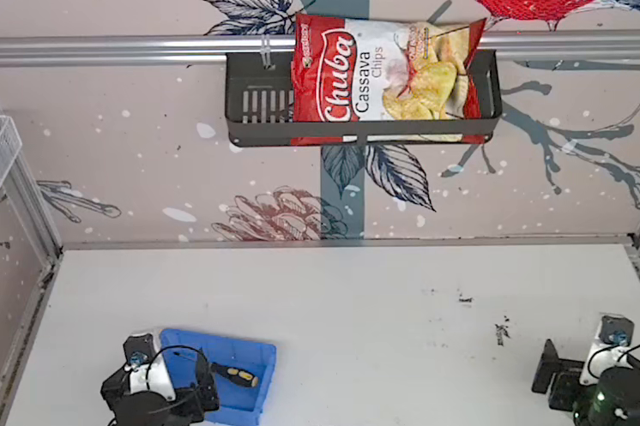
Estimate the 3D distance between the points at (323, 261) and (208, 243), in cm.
24.0
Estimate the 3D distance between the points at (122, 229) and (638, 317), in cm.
99.0
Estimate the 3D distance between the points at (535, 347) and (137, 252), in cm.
78.1
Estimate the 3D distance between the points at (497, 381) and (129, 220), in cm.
75.6
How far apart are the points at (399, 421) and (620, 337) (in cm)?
37.3
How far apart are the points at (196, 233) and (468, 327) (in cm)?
56.6
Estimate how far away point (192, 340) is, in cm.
103.2
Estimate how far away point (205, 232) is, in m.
1.260
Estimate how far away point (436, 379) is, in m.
1.051
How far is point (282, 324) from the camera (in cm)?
111.1
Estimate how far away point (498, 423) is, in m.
1.042
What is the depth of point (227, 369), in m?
1.019
